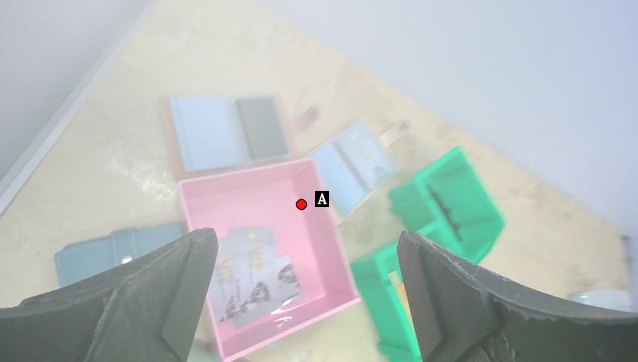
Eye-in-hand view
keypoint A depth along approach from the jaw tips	18.0 centimeters
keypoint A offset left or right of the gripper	2.1 centimeters to the left
